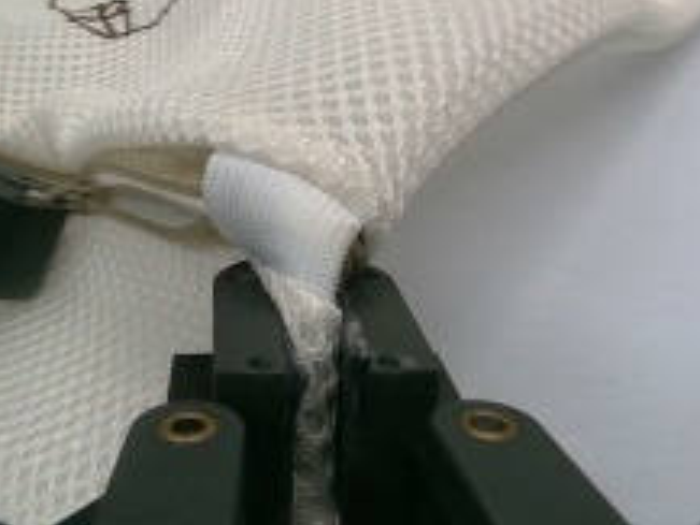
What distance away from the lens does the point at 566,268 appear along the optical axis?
17.9 cm

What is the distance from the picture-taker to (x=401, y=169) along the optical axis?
0.103 meters

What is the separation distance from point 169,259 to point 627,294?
0.352ft

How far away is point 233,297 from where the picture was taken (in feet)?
0.298

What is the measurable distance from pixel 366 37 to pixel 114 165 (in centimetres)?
5.8

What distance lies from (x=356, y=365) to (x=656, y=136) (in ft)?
0.546

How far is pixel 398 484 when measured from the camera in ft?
0.254

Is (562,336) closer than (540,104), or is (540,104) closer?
(562,336)

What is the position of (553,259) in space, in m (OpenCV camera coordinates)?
(0.049, -0.001, 0.182)

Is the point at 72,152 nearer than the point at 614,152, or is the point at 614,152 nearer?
the point at 72,152

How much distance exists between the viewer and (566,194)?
7.77 inches

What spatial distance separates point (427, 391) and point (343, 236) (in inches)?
1.04

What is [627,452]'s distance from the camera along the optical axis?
0.482 ft

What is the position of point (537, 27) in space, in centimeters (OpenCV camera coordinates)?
(3.4, -4.3, 13.6)

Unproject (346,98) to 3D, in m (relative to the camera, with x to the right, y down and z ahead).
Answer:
(-0.001, -0.025, 0.109)

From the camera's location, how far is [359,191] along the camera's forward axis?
0.096 m

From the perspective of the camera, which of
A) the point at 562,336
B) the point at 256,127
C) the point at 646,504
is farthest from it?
the point at 562,336

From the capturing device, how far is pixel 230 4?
0.559 ft

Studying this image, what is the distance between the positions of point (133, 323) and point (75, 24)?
0.302 ft

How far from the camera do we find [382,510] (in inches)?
3.06

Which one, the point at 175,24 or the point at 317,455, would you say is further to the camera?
the point at 175,24

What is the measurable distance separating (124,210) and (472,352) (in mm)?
85

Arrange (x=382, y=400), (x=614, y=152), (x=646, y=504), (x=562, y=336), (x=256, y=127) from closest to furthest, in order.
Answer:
(x=382, y=400), (x=256, y=127), (x=646, y=504), (x=562, y=336), (x=614, y=152)
